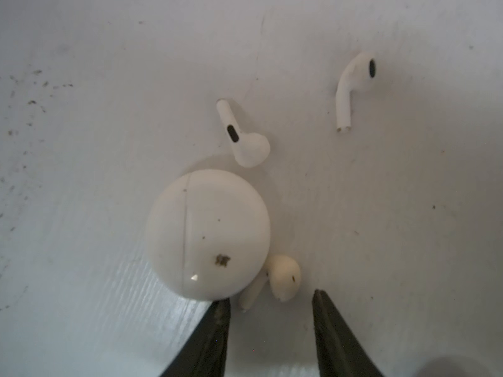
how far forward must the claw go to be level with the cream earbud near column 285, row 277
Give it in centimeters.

Approximately 0.6cm.

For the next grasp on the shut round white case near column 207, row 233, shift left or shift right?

Left.

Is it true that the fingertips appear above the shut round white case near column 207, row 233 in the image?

No.

